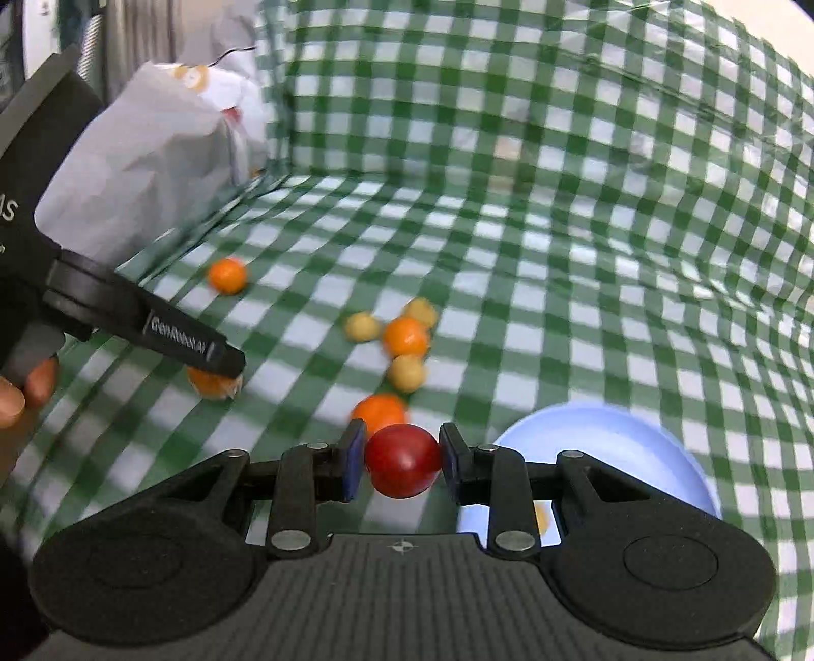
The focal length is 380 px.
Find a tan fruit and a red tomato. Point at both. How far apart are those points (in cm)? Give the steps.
Tan fruit: at (419, 308), depth ~ 33.3 cm
Red tomato: at (402, 455), depth ~ 12.6 cm
Gap across the image ~ 6.9 cm
Depth gap = 33.3 - 12.6 = 20.7 cm
Distance = sqrt(gap across the image**2 + depth gap**2) = sqrt(6.9**2 + 20.7**2) = 21.8 cm
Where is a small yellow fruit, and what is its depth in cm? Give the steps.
Pixel: (408, 372)
Opposite edges: (398, 356), (415, 390)
Span in the image = sqrt((415 - 398)**2 + (390 - 356)**2) = 38 px
Actual span ~ 2.9 cm
Depth = focal length * actual span / span in the image = 380 * 2.9 / 38 = 29.0 cm
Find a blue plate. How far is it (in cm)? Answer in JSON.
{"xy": [634, 446], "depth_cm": 24.7}
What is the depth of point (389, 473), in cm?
12.6
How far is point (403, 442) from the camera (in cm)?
12.9
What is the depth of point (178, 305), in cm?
33.4
